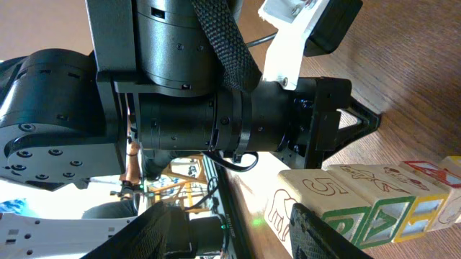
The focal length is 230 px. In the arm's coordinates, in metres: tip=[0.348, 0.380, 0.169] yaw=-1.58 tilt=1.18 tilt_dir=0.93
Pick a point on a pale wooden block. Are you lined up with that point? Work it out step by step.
Pale wooden block: pixel (375, 186)
Spot straight below the gripper: (279, 209)
Offset right in the image ≈ 0.019 m
Offset up in the image ≈ 0.010 m
Image right, in the arm's axes = (cos(yaw), sin(yaw)) = (cos(-1.58), sin(-1.58)) = (-0.009, -1.000)
Image up, in the arm's axes = (-sin(yaw), cos(yaw)) = (1.000, -0.009)
Move = offset right × image right + offset up × image up = 0.019 × (-0.009, -1.000) + 0.010 × (1.000, -0.009) = (0.010, -0.019) m
New position = tip + move = (0.348, 0.380) + (0.010, -0.019) = (0.358, 0.361) m
Length of the move = √(0.010² + (-0.019)²) = 0.021 m
Lined up (within 0.02 m)? 0.021 ≥ 0.02, so no
